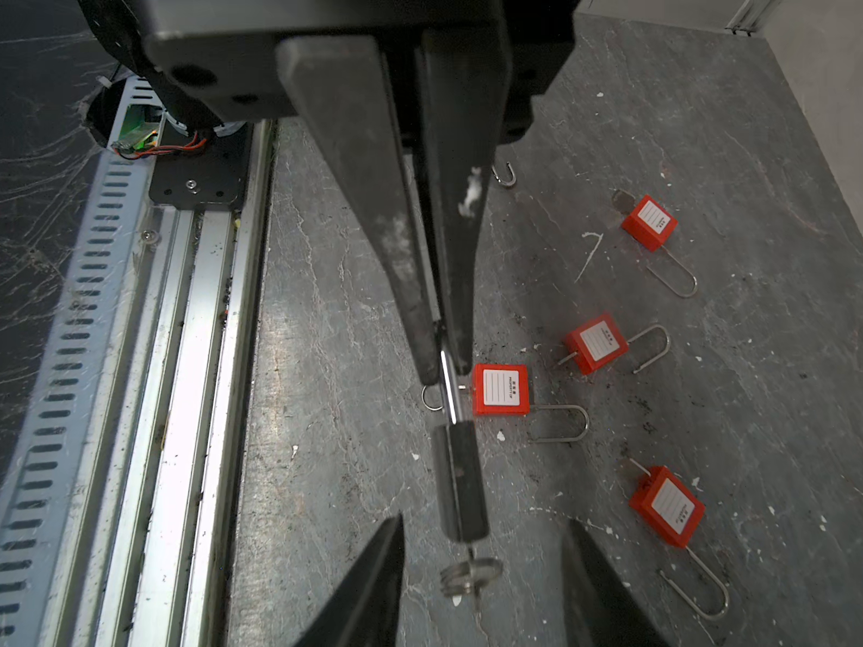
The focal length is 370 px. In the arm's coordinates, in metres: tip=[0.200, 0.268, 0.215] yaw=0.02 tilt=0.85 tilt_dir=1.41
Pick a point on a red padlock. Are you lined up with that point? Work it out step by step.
Red padlock: at (649, 223)
Where the gripper would land if lowered vertically: (479, 535)
Offset right in the image: about 0.221 m
Offset up in the image: about 0.249 m
Image right, in the arm's axes = (cos(yaw), sin(yaw)) = (cos(0.02), sin(0.02)) = (1.000, 0.020)
Image up, in the arm's axes = (-sin(yaw), cos(yaw)) = (-0.020, 1.000)
Move = offset right * image right + offset up * image up = 0.221 * (1.000, 0.020) + 0.249 * (-0.020, 1.000) = (0.216, 0.253) m
New position = tip + move = (0.200, 0.268) + (0.216, 0.253) = (0.416, 0.521) m
Length of the move = sqrt(0.216^2 + 0.253^2) = 0.333 m
Lined up (within 0.02 m)? 0.333 >= 0.02, so no
